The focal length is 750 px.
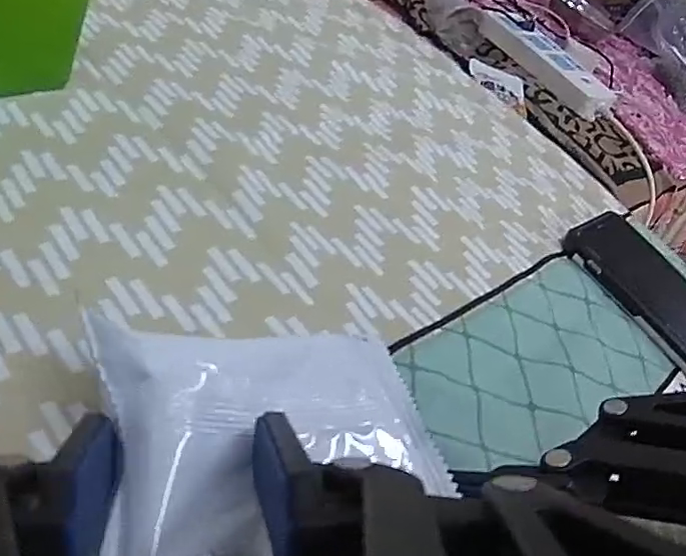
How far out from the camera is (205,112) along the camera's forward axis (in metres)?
0.318

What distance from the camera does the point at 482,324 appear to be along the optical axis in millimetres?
292

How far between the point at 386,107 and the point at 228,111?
107mm

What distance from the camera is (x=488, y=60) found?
85.6 cm

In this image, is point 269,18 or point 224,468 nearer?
point 224,468

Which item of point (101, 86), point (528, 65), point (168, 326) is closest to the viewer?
point (168, 326)

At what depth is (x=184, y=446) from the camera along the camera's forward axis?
138mm

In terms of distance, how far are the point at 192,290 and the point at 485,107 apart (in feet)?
0.960

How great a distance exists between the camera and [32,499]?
0.096 meters

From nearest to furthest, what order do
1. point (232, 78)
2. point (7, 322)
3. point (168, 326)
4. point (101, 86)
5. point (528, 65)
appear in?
1. point (7, 322)
2. point (168, 326)
3. point (101, 86)
4. point (232, 78)
5. point (528, 65)

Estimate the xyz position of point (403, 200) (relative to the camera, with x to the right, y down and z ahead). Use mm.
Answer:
(27, -35, 335)

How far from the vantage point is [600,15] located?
121.7 centimetres

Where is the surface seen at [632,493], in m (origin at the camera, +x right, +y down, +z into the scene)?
(0.079, 0.057, 0.183)

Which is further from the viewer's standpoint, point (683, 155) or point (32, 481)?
point (683, 155)

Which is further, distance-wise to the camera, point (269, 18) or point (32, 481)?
point (269, 18)

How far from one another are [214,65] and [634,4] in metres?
1.226

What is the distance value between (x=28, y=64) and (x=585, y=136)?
2.124 ft

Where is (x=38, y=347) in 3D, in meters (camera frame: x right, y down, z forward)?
(-0.084, 0.020, 0.194)

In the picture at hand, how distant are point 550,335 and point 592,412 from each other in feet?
0.131

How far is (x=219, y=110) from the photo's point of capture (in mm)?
328

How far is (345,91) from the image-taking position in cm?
39.7

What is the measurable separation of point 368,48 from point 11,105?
0.836 ft

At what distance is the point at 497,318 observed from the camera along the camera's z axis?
300 mm
